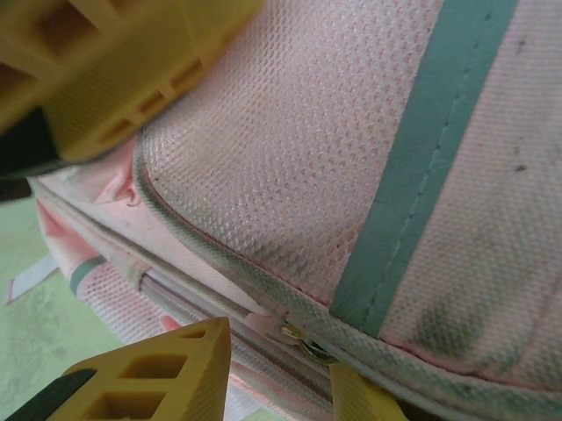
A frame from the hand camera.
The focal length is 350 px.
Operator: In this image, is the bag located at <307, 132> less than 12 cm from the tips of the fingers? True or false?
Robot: true
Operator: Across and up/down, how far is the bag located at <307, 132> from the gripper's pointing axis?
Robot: right: 0.6 cm, up: 5.2 cm
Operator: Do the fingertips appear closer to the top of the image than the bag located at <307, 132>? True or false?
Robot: false
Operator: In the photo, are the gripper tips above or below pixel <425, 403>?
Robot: above
